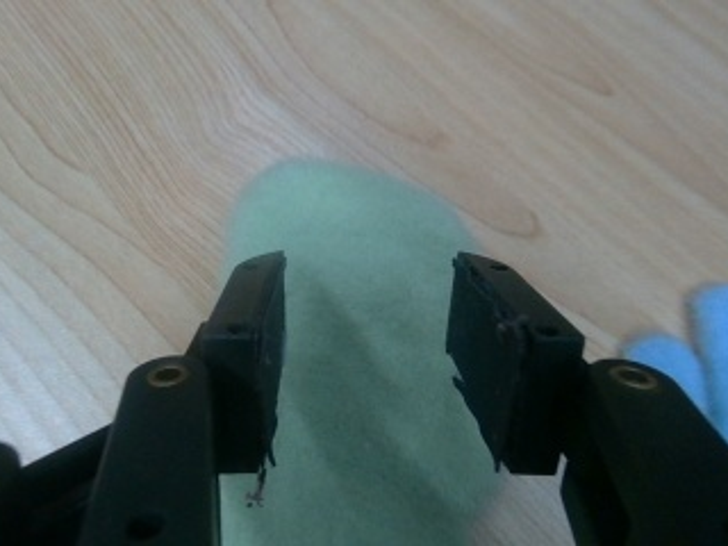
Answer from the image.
the green sock at (x=362, y=376) camera range - 13.4 centimetres
the spot at pixel (x=483, y=296) depth value - 8.8 centimetres
the spot at pixel (x=528, y=119) distance to camera - 17.3 centimetres
distance camera to the spot at pixel (x=679, y=449) - 5.8 centimetres
